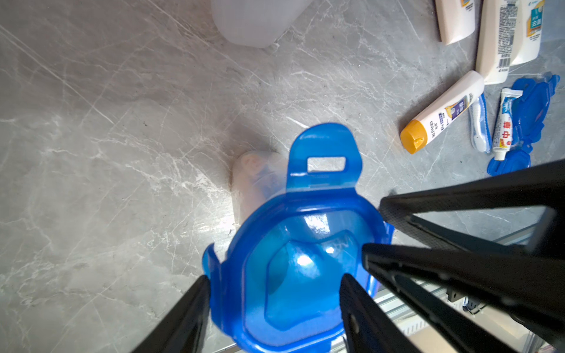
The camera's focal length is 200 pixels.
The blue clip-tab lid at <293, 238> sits 8.3 cm from the camera.
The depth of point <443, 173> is 31.6 cm.
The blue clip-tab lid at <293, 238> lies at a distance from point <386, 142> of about 24.3 cm.
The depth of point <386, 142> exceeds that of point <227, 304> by 18.8 cm.
